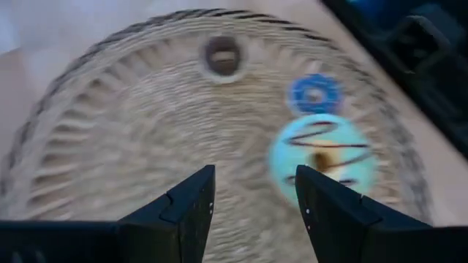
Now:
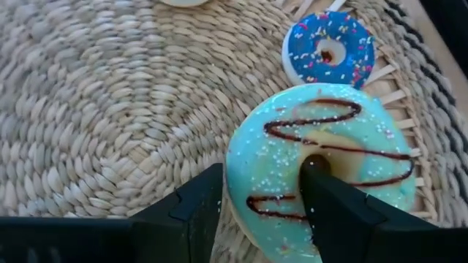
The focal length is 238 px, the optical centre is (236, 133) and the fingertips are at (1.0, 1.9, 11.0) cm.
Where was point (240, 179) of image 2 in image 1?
[277, 170]
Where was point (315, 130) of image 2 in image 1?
[314, 139]
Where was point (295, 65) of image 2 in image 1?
[296, 106]
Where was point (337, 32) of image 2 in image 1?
[317, 85]
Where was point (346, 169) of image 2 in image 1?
[333, 157]
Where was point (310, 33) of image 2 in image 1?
[302, 88]
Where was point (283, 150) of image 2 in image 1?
[298, 151]
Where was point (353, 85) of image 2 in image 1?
[332, 112]
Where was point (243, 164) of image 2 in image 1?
[278, 162]
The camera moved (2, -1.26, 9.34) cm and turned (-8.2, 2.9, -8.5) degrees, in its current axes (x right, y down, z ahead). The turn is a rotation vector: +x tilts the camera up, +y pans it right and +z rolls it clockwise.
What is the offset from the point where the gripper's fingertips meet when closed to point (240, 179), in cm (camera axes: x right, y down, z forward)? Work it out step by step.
In image 1: (277, 170)
Lens distortion: small
Corrected for the turn = (277, 170) rotated by (8.2, -2.9, 8.5) degrees = (261, 140)
Disparity in y = 140 - 179 = -39 px
Pixels from centre = 140 - 133 = 7 px
Depth = (focal length * move down - pixels from centre * move ahead) / disparity = (238 * (-1.26) - 7 * 9.34) / (-39) = (-299.88 - 65.38) / (-39) = -365.26 / (-39) = 9.4 cm
Right of the camera = (x - centre x) * depth / focal length = (240 - 236) * 9.4 / 238 = 0.2 cm
Down from the camera = (y - centre y) * depth / focal length = (179 - 133) * 9.4 / 238 = 1.8 cm
Offset = (right, down, depth) - fingertips = (0.2, 1.8, 9.4) - (1.0, 1.9, 11.0) = (-0.8, -0.1, -1.6) cm
Is that point where the fingertips would close? yes
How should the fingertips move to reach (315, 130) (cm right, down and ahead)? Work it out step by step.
In image 1: (314, 139)
Lens distortion: small, but the parallax is too slight for a reliable depth
Depth by eye ~ 9.7 cm
Right of the camera = (x - centre x) * depth / focal length = (315 - 236) * 9.7 / 238 = 3.2 cm
Down from the camera = (y - centre y) * depth / focal length = (130 - 133) * 9.7 / 238 = -0.1 cm
Offset = (right, down, depth) - fingertips = (3.2, -0.1, 9.7) - (1.0, 1.9, 11.0) = (2.2, -2.0, -1.3) cm
Is that point where the fingertips would close? no
